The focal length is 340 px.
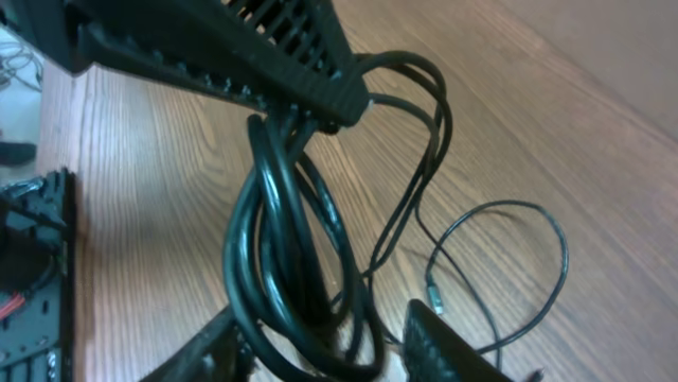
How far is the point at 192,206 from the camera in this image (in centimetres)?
44.3

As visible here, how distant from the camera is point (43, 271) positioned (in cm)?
37.7

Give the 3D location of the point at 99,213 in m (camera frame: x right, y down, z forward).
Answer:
(-0.313, 0.033, 0.451)

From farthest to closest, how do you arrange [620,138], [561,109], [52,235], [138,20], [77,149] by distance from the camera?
[77,149], [561,109], [620,138], [52,235], [138,20]

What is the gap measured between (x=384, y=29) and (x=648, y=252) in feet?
1.58

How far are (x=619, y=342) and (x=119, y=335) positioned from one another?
1.644ft

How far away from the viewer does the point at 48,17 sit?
0.08m

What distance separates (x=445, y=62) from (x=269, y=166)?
0.52m

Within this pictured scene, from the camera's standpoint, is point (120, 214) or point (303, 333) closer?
point (303, 333)

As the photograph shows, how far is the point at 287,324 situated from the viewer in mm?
85

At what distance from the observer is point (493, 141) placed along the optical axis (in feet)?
1.48

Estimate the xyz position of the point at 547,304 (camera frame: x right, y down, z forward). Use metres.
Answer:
(0.210, 0.114, 0.340)

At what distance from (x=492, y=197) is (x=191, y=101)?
1.518ft

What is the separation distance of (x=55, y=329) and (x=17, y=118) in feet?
6.46

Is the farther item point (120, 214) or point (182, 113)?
point (182, 113)

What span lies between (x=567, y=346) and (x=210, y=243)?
39.0cm

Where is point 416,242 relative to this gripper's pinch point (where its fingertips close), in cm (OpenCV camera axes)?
(9.1, 2.5, 29.4)

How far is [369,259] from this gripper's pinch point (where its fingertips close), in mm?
295

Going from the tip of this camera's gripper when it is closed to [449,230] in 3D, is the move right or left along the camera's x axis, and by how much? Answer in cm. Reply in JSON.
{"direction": "right", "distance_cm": 12.9}

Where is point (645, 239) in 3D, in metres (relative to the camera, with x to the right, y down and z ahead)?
(0.332, 0.054, 0.366)

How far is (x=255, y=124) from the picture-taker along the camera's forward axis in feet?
0.31

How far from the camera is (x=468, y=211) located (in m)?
0.40

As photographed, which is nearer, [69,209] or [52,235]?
[52,235]

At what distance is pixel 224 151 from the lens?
0.48 meters

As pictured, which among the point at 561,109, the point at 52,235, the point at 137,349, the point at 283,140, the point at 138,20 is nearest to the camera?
the point at 138,20

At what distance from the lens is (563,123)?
454 mm

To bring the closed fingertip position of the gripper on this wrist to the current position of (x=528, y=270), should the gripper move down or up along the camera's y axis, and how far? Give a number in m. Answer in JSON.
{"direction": "down", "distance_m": 0.051}
